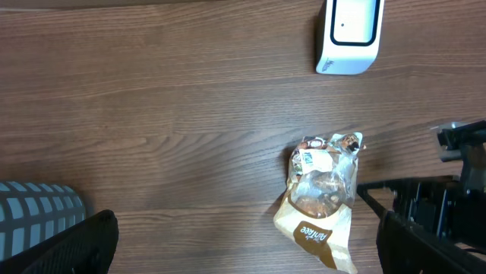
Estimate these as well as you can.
sideways offset the white label at <316, 159> vs gripper
Give it in m.
right by 0.099 meters
How far ahead of the fingertips, along the approach axis, is the white label at <316, 159> in m?
0.221 meters
